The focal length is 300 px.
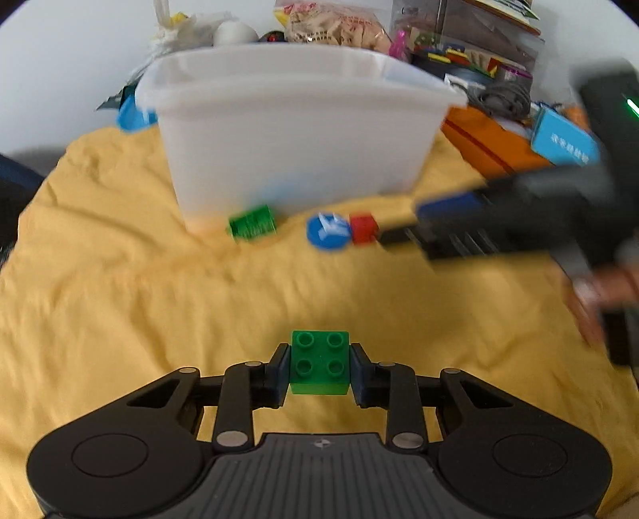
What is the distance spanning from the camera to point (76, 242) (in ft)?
0.677

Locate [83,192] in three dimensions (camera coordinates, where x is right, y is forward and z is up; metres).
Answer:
(-0.266, 0.245, 0.104)

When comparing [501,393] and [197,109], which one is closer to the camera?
[501,393]

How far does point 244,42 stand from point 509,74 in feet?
1.699

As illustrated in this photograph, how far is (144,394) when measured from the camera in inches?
2.98

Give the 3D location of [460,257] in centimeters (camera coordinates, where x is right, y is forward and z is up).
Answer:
(7.2, 14.0, 1.4)

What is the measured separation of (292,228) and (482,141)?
1.130 feet

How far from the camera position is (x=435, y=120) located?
0.741 feet

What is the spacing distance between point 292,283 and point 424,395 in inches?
5.59

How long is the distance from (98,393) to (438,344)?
0.229 m

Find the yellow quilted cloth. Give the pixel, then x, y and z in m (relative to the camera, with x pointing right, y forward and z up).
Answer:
(120, 299), at (-0.144, 0.181, -0.011)

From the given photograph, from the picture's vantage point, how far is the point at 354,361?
121 mm

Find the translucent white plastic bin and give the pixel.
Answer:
(295, 131)

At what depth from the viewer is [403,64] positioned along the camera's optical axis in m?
0.261

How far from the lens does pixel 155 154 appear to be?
0.981ft

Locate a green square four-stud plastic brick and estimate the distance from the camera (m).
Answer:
[319,361], 0.137 m

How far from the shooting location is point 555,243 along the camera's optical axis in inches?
3.92

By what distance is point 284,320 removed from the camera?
0.196 metres

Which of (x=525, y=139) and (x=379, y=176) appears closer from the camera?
(x=379, y=176)

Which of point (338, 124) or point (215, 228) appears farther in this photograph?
point (215, 228)
